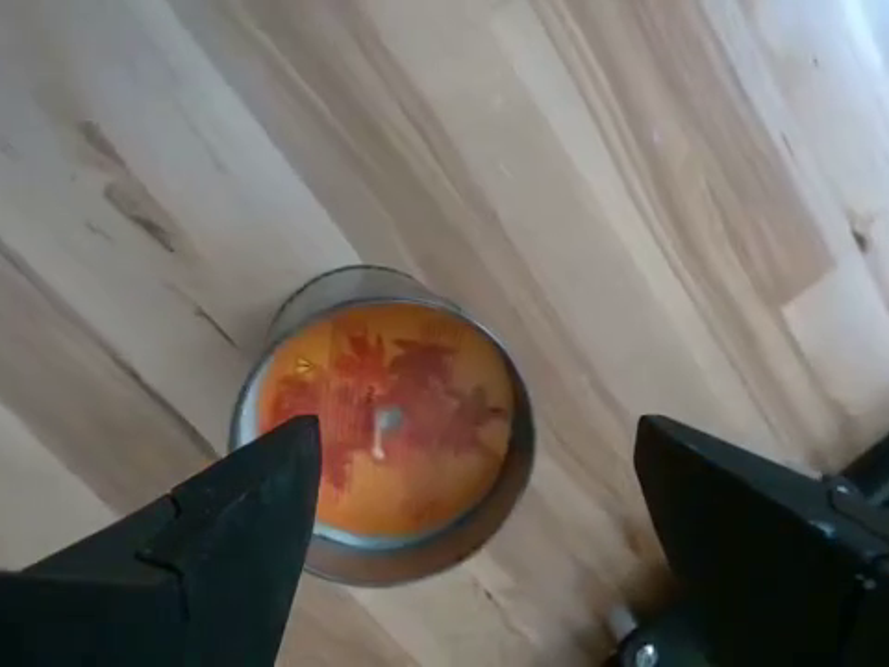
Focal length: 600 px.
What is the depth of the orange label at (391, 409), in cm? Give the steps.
Physical size ≈ 6.7 cm
Edges: (334, 318), (458, 516)
Size in the image = sqrt((458 - 334)^2 + (516 - 318)^2) = 234 px
Distance from the camera = focal length * physical size / size in the image = 600 * 6.7 / 234 = 17.2 cm
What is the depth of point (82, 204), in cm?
20.5
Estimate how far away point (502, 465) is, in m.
0.17
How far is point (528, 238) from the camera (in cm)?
23.8
